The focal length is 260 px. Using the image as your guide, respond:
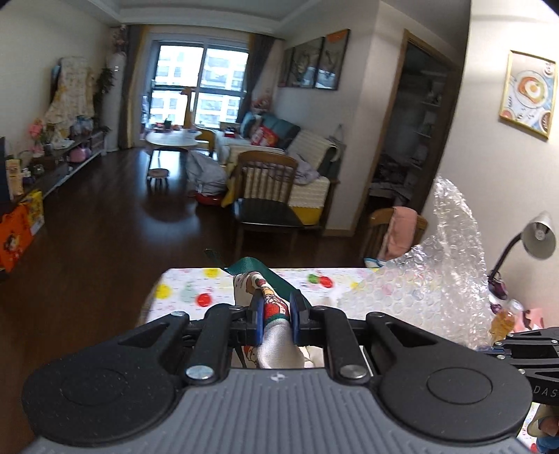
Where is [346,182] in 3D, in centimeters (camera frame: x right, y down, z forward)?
(61.1, -44.5, 224.9)

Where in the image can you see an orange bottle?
(503, 319)

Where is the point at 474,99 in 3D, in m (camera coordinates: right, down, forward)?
(1.000, -0.678, 0.915)

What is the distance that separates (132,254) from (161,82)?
3763mm

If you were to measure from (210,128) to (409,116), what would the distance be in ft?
10.877

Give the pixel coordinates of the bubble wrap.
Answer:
(436, 290)

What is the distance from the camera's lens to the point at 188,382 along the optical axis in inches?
2.05

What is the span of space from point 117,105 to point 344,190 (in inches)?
150.68

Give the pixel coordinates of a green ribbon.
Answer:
(251,267)

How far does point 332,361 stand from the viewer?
6.1cm

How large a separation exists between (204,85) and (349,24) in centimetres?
308.8

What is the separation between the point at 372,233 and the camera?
1.227 m

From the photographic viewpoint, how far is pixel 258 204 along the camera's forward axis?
180.0cm

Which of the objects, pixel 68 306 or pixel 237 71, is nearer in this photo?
pixel 68 306

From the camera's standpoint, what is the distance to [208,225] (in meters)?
2.220

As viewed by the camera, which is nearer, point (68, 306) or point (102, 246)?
point (68, 306)

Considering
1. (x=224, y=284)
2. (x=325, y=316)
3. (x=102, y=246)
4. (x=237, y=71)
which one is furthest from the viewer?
(x=237, y=71)

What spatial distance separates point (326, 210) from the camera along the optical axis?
7.316ft

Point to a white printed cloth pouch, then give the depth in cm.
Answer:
(274, 335), 10.6 cm

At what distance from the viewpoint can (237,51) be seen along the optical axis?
152.22 inches

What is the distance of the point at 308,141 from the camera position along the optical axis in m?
2.340

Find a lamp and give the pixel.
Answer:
(538,237)
